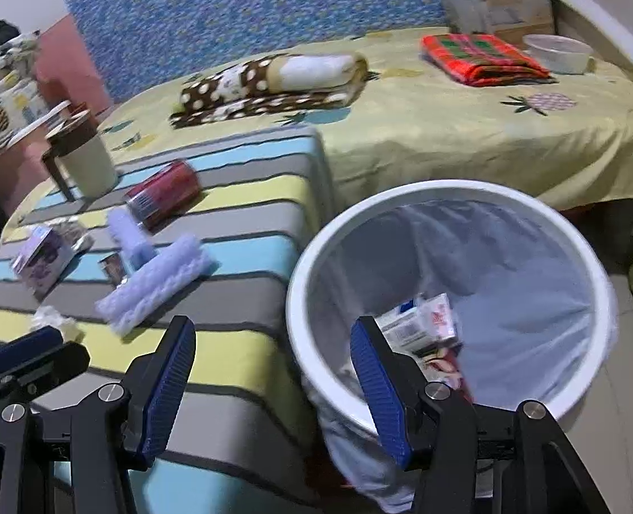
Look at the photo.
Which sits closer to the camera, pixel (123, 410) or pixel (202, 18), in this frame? pixel (123, 410)
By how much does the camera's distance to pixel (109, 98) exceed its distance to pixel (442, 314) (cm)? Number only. 104.7
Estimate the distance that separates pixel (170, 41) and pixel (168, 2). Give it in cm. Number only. 19.0
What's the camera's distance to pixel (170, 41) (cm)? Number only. 122.9
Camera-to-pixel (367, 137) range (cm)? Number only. 57.9
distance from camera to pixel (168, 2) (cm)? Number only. 110.1
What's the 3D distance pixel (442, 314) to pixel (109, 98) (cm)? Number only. 176.2
